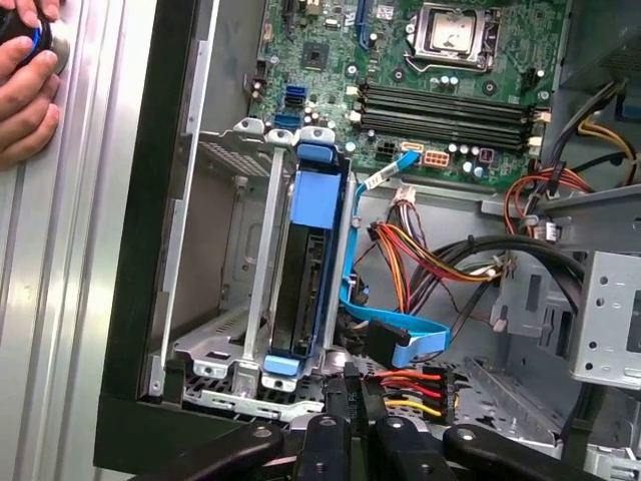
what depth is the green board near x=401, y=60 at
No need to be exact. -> 0.33m
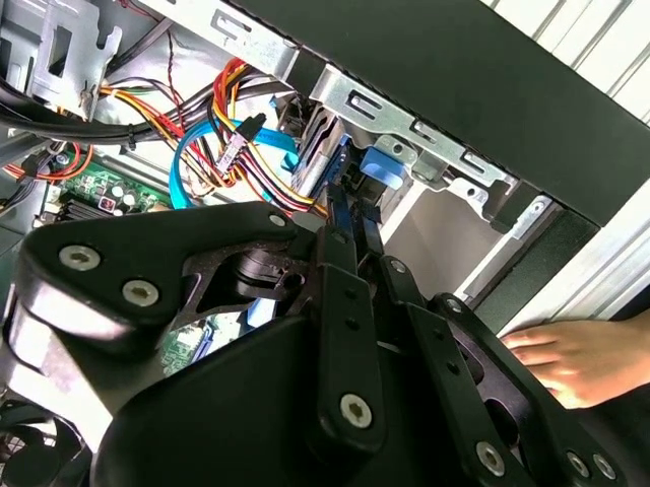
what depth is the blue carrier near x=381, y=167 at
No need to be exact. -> 0.15m
